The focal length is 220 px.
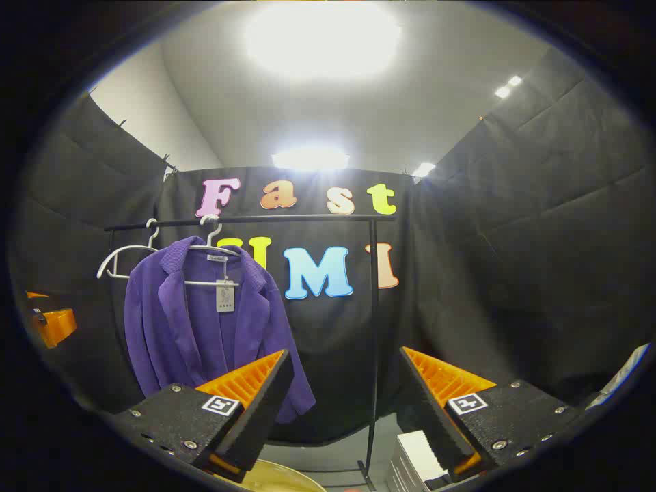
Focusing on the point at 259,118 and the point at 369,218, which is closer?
the point at 369,218

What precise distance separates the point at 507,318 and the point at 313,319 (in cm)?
89.6

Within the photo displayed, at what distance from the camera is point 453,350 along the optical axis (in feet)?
2.544

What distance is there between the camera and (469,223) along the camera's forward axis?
869 millimetres

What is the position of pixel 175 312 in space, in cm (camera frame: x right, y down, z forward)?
(-31.0, 14.6, 34.1)

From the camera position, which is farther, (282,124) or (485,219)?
(282,124)

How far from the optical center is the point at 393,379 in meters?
1.052

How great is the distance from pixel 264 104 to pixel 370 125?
1.301 metres

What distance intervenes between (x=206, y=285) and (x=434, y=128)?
9.888 ft

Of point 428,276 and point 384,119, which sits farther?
point 384,119

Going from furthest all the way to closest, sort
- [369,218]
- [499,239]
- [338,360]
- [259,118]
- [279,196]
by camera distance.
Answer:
[259,118], [279,196], [338,360], [499,239], [369,218]

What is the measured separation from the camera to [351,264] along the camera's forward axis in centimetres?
117.4

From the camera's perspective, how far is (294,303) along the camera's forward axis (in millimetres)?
1050

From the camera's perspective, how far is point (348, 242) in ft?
4.041

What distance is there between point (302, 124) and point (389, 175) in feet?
5.063

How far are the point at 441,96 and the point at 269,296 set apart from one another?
264.2 centimetres

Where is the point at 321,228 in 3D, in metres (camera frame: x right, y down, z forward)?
(-0.038, -0.114, 1.255)

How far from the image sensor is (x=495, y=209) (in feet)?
2.308

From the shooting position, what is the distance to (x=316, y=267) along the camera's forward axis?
1.140m

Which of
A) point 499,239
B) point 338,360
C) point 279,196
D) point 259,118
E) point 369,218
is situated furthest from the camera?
point 259,118

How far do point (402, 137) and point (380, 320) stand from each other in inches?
103.56

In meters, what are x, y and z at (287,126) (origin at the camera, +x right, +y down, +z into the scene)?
(-0.531, -1.662, 2.299)

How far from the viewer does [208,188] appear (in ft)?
4.101
